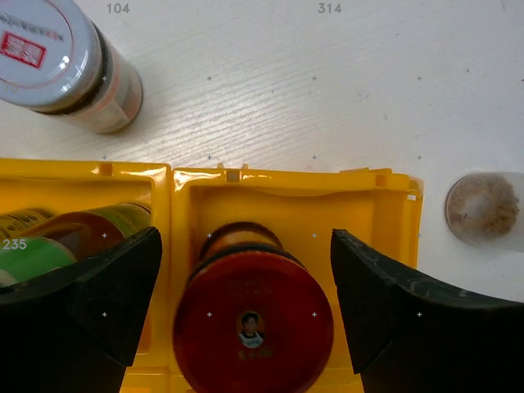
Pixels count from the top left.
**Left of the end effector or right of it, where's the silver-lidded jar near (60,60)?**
left

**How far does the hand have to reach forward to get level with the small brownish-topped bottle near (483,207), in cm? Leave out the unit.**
8.4

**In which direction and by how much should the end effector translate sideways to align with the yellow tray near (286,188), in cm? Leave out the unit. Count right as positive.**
+2.3

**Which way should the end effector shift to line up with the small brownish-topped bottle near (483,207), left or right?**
right

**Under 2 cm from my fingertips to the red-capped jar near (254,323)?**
nope

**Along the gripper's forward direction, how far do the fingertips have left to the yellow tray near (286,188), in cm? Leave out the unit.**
4.4

